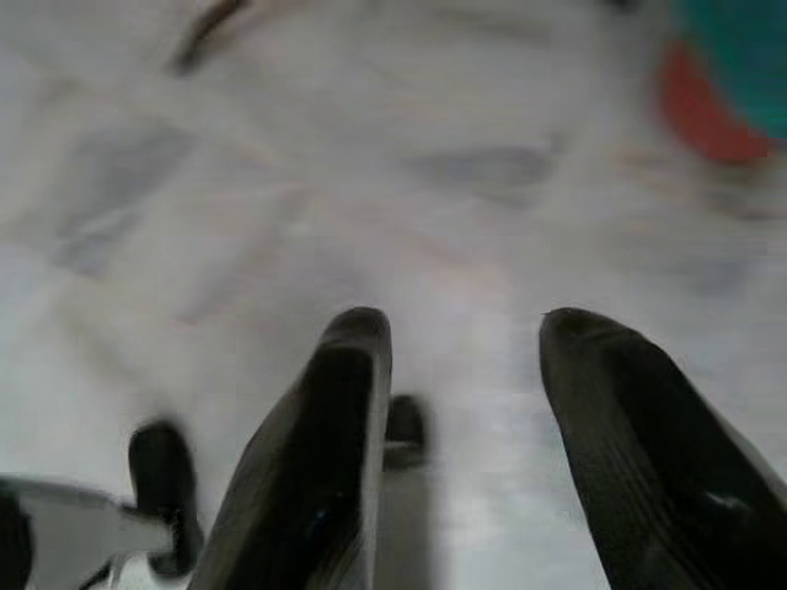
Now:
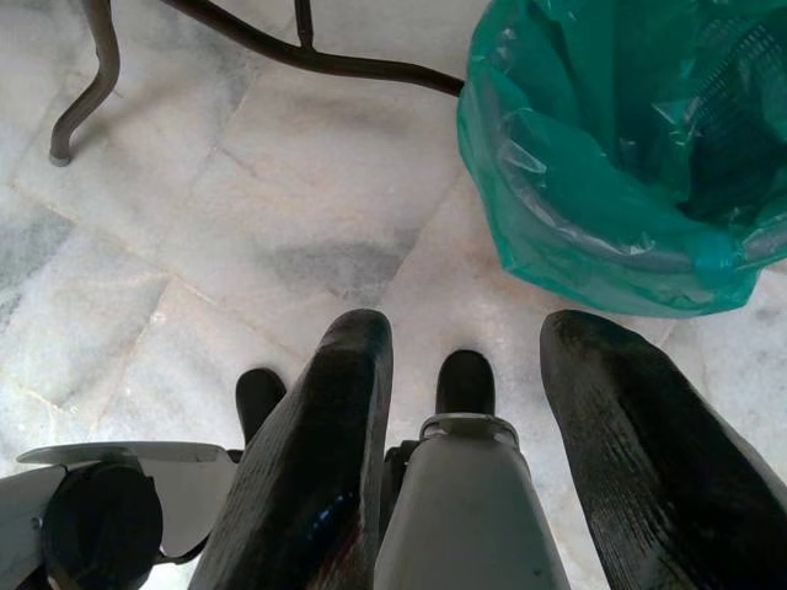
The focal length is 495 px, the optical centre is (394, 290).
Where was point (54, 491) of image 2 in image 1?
moved
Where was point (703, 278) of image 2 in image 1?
out of view
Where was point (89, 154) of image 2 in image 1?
[213, 66]
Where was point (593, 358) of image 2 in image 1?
on the gripper
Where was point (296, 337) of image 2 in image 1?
[444, 239]
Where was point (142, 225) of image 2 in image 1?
[277, 137]
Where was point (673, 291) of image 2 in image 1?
out of view
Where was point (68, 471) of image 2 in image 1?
moved
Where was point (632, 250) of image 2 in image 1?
out of view
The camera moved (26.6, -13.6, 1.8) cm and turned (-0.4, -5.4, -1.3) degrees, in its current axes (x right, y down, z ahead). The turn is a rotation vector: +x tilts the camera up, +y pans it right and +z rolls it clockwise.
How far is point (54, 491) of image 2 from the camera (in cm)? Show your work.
In image 1: it moved, so can't triangulate
Depth ≈ 27.9 cm
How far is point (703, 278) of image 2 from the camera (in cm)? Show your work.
In image 1: out of view, so can't triangulate
Depth ≈ 36.3 cm
